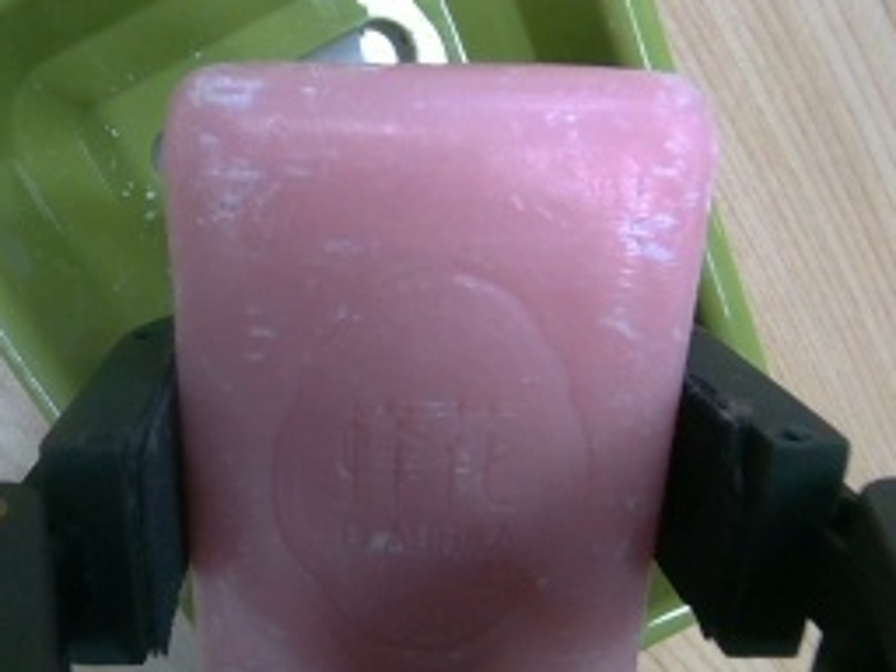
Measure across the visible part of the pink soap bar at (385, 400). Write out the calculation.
Actual span ~ 4.7 cm
Edge pixels: (183, 398), (673, 404)
Span in pixels = sqrt((673 - 183)**2 + (404 - 398)**2) = 490 px
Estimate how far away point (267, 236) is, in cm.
6.7
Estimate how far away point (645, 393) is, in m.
0.07
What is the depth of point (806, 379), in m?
0.15
